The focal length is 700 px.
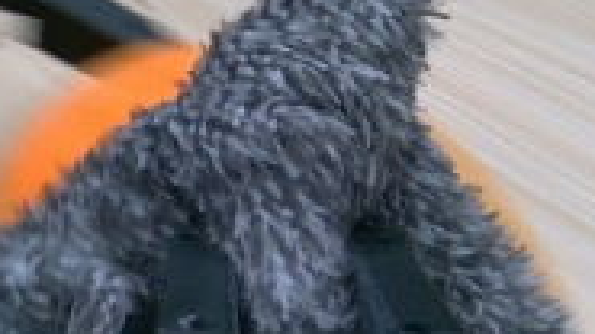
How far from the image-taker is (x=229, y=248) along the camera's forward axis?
0.085m

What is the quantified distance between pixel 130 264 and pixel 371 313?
3.3cm

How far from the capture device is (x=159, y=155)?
89 mm

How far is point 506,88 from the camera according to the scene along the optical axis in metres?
0.326

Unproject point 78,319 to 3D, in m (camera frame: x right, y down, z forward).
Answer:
(-0.029, 0.020, 0.088)

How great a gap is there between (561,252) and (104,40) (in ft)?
0.567

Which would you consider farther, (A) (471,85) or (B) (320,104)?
(A) (471,85)

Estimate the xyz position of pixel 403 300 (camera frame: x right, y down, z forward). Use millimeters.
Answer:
(11, 14, 76)

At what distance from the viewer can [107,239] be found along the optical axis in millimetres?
91

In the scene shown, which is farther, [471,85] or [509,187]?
[471,85]

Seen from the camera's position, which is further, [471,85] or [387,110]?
[471,85]

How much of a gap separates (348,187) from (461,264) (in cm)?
2.3

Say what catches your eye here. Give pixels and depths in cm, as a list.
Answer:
- grey furry cloth (300,130): 8.7 cm

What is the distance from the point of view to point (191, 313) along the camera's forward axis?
0.235 ft

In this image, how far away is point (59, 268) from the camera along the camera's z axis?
90 millimetres

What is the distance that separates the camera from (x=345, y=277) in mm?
85

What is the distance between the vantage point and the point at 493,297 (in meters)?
0.102

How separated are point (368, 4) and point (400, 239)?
0.030 metres
